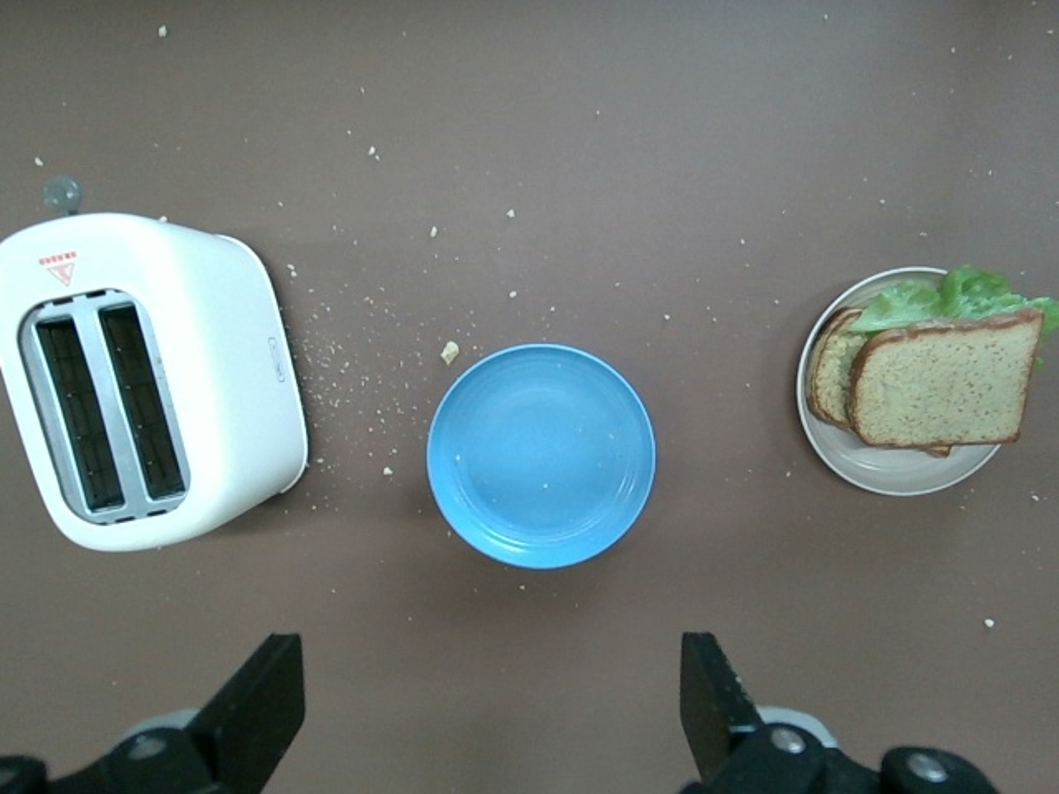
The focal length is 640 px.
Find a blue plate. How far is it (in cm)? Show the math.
Location: (541, 439)
Endpoints: (427, 456), (654, 456)
Size in the image = 654 − 427 = 227 px
Physical size ≈ 19.7 cm
Depth = focal length × physical size / size in the image = 640 × 19.7 / 227 = 55.5 cm
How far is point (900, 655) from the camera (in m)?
0.601
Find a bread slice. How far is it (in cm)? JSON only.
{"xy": [939, 381], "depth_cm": 52.1}
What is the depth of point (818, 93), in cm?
54.4
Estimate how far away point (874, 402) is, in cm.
53.1
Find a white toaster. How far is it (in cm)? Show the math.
Location: (144, 354)
Endpoints: (108, 213), (189, 536)
Size in the image = √((189 − 108)² + (536 − 213)²) = 333 px
Physical size ≈ 21.2 cm
Depth = focal length × physical size / size in the image = 640 × 21.2 / 333 = 40.7 cm
